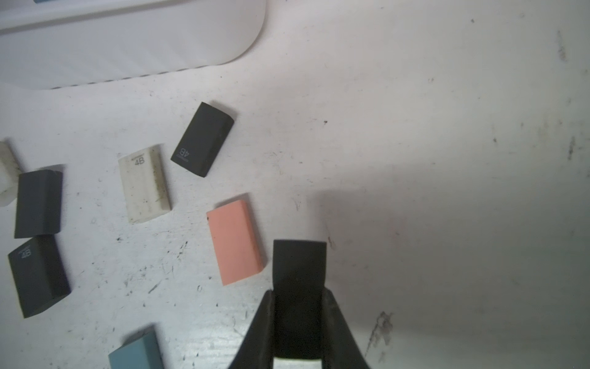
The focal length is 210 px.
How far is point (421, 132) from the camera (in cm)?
13.8
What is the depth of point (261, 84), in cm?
15.6
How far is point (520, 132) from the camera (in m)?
0.131
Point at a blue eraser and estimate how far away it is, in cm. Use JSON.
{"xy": [138, 355], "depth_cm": 12.6}
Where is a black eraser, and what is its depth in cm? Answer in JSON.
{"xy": [210, 126], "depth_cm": 14.5}
